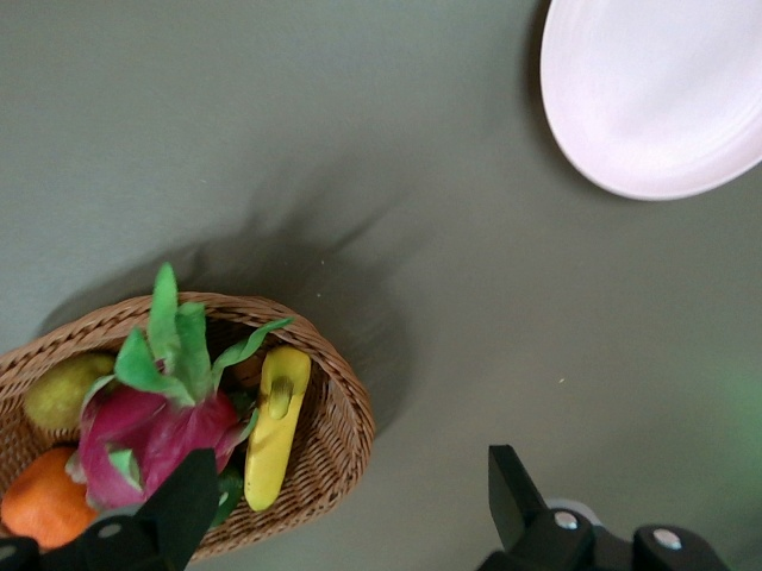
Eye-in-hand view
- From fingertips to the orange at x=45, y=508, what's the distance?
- About 30.8cm straight-line.
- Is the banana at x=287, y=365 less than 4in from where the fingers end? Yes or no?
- No
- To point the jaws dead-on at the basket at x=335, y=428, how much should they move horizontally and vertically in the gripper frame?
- It's 2.9cm left and 8.9cm down.
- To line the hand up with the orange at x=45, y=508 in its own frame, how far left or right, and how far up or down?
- Go 23.4cm left and 12.1cm down.
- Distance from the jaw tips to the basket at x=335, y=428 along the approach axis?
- Approximately 22.4cm.
